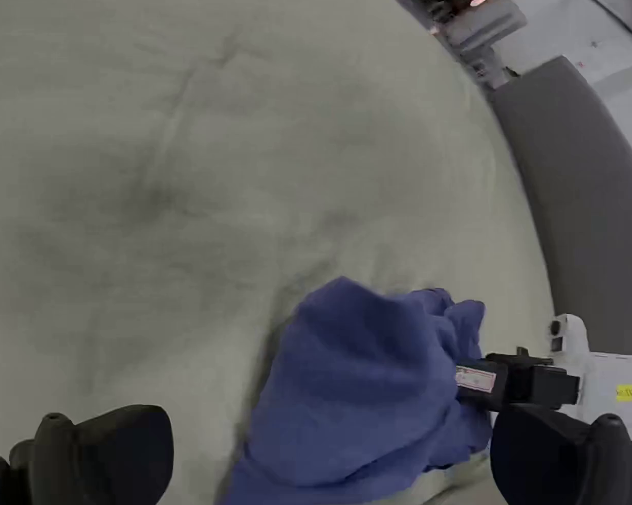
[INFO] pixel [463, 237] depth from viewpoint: 15.0 inches
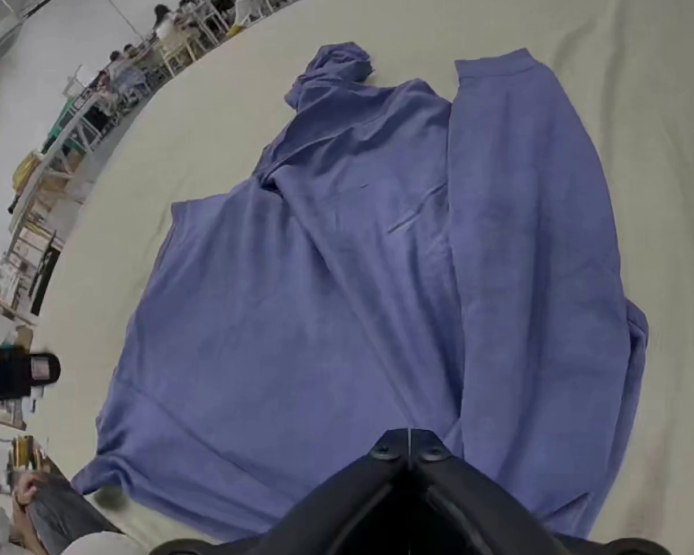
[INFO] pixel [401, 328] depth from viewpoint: 7.5 inches
